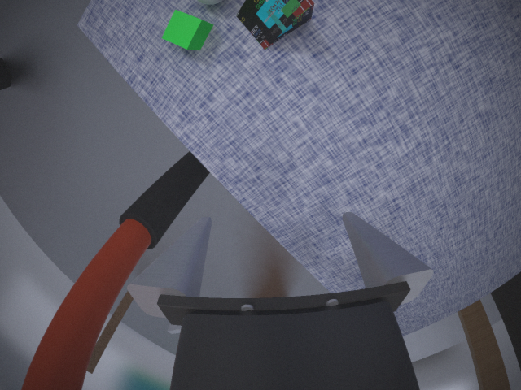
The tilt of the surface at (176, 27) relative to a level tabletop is 0°.
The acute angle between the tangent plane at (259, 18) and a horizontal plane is 48°.
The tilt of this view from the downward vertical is 33°.
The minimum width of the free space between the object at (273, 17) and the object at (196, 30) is 28 millimeters.
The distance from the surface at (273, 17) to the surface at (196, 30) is 80 millimeters.
